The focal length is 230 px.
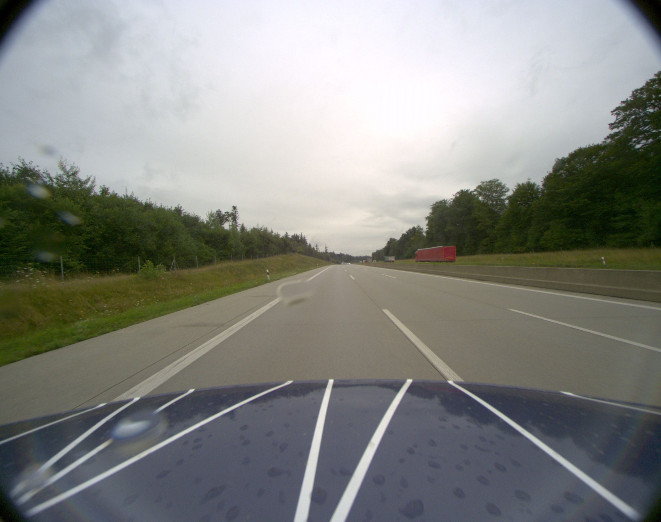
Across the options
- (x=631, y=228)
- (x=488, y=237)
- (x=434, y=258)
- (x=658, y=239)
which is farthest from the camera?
(x=488, y=237)

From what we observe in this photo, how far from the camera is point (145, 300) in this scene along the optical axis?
11.1 m

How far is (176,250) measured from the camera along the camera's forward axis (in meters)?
30.4

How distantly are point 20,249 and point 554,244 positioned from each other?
237ft

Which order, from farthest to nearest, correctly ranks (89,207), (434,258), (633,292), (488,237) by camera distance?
1. (488,237)
2. (434,258)
3. (89,207)
4. (633,292)

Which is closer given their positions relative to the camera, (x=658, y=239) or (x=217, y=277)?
(x=217, y=277)

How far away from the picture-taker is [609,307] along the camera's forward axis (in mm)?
7200

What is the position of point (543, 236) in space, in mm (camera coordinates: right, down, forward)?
(43838, -5600, 48002)

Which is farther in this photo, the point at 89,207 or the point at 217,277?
the point at 89,207

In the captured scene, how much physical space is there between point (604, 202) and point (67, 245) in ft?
233

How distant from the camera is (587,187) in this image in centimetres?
4106

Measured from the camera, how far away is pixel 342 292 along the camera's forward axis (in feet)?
39.9

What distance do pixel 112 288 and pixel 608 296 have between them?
820 inches

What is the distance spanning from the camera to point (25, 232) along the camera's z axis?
18.3 m

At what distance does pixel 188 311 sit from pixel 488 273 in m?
17.0

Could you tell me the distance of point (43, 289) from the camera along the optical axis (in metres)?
8.57

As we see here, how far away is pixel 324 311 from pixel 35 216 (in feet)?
83.7

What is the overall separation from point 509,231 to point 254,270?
218 feet

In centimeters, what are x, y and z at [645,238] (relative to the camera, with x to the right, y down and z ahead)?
(4322, -351, 3201)

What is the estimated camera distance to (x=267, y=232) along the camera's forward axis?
79388 mm

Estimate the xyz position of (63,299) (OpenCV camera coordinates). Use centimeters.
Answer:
(-1010, 134, 873)

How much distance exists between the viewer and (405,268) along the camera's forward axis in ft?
111

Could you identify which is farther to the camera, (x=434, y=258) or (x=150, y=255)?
(x=434, y=258)
